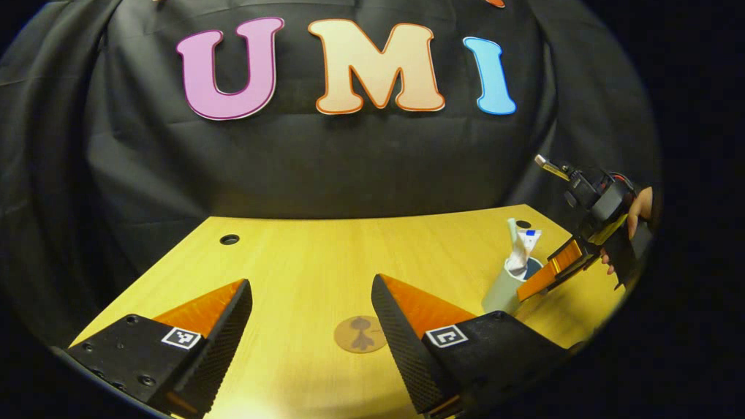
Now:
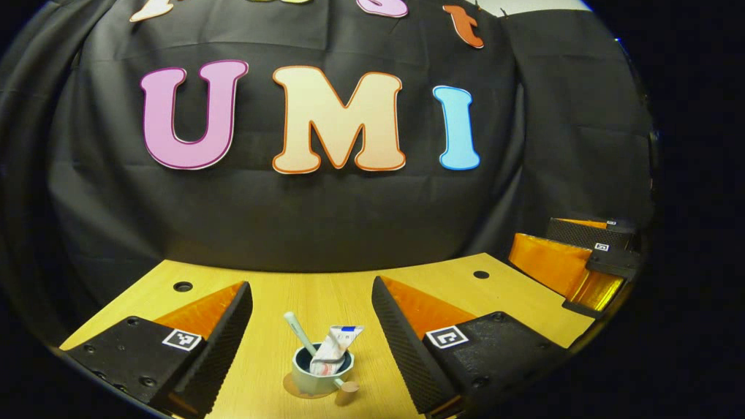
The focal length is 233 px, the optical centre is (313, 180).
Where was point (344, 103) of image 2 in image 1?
[380, 49]
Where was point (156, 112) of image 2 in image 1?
[195, 71]
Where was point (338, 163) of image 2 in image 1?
[380, 103]
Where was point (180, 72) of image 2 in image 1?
[217, 33]
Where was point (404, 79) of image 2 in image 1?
[434, 29]
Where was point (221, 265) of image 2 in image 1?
[269, 216]
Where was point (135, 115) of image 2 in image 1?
[174, 77]
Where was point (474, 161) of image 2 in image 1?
[511, 107]
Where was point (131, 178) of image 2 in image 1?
[175, 135]
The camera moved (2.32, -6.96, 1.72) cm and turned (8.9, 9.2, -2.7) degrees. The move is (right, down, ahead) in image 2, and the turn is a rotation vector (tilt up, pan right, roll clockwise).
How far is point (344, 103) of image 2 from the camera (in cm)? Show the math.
Same point in image 1: (380, 49)
Lens distortion: too large to triangulate
Depth ~ 55.3 cm
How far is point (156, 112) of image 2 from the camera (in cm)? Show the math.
Same point in image 1: (195, 71)
Lens distortion: too large to triangulate
Depth ~ 46.5 cm
